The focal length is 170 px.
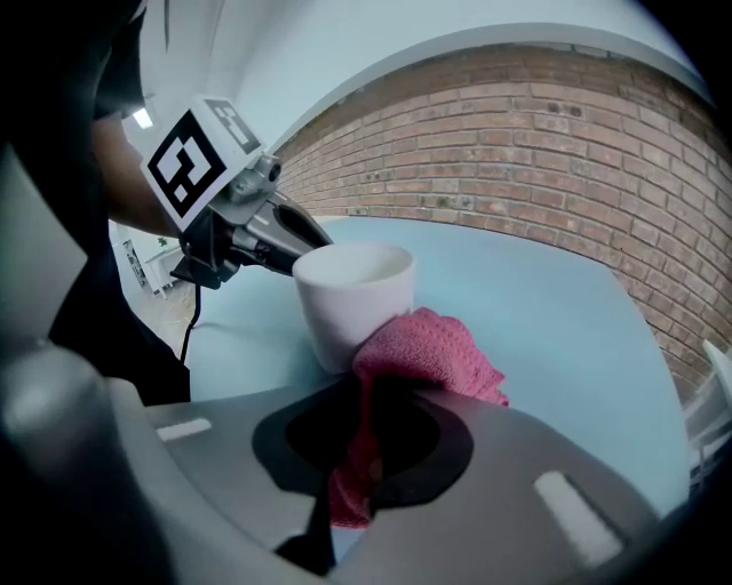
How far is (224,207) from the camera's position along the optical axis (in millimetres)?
89

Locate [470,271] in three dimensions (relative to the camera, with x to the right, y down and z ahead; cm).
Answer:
(17.6, -3.7, 27.8)

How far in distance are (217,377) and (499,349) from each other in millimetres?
280

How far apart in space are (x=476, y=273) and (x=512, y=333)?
14.2 cm

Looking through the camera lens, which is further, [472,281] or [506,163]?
[506,163]

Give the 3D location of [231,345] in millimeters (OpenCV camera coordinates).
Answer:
(-163, 63, 168)

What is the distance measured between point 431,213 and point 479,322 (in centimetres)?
61.3

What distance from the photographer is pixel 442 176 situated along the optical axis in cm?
55.3

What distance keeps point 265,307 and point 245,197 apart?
0.556 feet

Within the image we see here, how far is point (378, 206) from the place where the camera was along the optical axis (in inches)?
32.23

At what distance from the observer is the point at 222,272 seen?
0.445ft

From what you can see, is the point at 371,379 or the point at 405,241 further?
the point at 405,241

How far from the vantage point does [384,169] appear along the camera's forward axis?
697mm

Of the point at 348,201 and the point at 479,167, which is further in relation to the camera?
the point at 348,201

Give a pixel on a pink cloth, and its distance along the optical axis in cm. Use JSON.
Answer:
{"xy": [429, 352], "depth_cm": 9.4}

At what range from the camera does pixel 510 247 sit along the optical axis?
14.78 inches

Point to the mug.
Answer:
[348,298]

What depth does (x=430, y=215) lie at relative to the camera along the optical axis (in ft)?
2.167

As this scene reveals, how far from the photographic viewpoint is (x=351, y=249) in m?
0.136
